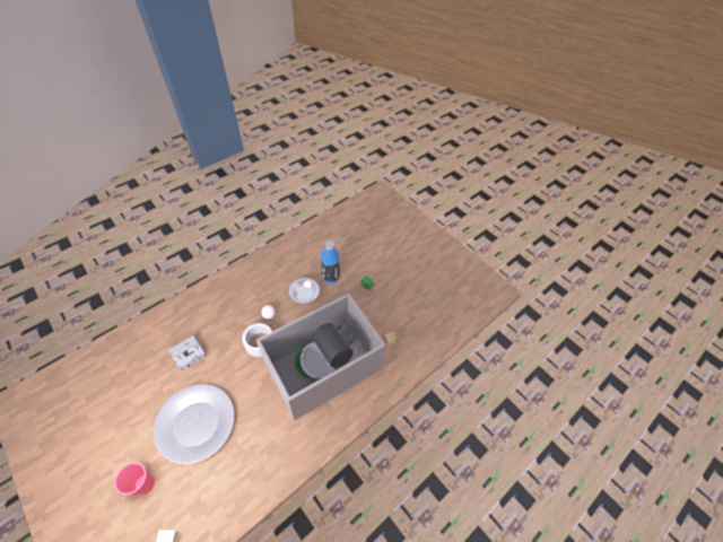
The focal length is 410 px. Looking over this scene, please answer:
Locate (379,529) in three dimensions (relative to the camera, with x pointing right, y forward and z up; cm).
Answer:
(7.4, 173.3, -109.2)

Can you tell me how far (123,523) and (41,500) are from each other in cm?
22.7

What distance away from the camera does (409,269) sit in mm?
1509

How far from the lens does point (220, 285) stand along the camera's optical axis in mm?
1439

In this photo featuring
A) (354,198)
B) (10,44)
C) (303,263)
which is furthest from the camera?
(10,44)

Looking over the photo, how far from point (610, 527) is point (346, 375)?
1.518m

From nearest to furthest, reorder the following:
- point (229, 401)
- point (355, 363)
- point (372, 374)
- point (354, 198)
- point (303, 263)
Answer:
point (355, 363) → point (229, 401) → point (372, 374) → point (303, 263) → point (354, 198)

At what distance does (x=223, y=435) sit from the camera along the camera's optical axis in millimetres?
1133

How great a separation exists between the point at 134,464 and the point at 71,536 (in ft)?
0.719

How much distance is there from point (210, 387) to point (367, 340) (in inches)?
19.02

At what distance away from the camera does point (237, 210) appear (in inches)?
109.57

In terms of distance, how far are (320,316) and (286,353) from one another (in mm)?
174

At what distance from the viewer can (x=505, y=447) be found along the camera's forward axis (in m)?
1.943

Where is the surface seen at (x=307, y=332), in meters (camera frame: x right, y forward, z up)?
(-0.164, 1.256, -0.189)

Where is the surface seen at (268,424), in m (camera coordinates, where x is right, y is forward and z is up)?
(-0.266, 1.169, -0.436)

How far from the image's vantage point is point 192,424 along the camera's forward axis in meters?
1.158

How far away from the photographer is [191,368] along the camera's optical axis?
1.257m

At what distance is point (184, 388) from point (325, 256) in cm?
58.0

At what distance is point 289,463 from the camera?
1.110 m

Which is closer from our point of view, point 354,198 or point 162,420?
point 162,420

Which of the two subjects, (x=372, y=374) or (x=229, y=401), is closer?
(x=229, y=401)

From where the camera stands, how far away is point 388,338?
4.302ft

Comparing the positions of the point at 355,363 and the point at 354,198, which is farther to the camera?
the point at 354,198
